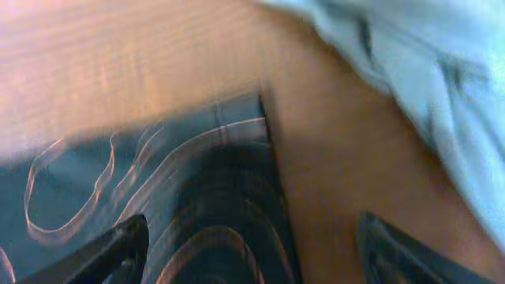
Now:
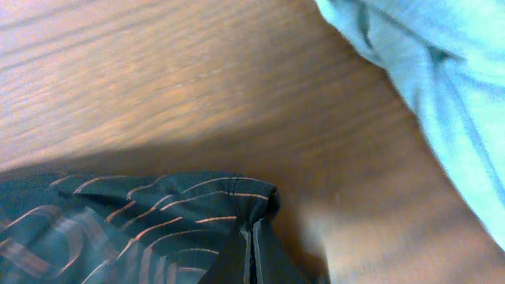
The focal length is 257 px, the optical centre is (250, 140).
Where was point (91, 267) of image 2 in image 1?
out of view
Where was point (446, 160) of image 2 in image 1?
[475, 204]
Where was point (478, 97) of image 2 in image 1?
out of view
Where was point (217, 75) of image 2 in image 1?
[200, 95]
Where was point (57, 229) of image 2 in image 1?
out of view
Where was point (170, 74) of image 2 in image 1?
[148, 92]
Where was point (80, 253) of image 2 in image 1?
out of view
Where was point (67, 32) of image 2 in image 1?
[46, 46]
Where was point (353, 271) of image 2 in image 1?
out of view
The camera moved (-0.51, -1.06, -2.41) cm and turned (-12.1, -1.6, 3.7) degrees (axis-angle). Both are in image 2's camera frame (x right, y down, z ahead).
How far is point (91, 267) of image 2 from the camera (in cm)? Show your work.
In image 1: out of view, so can't triangulate
Depth ~ 15.6 cm
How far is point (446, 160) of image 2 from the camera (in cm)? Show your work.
In image 1: (475, 204)
Lens distortion: small
Corrected for the turn = (475, 204) rotated by (12.1, 1.6, -3.7) degrees = (484, 135)
Parallax in x = 484 - 446 = 38 px
Pixels from centre = 484 - 250 = 234 px
Depth = (focal length * move right - pixels from centre * move ahead) / parallax = (257 * (-0.51) - 234 * (-2.41)) / 38 = (-131.07 - (-563.94)) / 38 = 432.87 / 38 = 11.4 cm
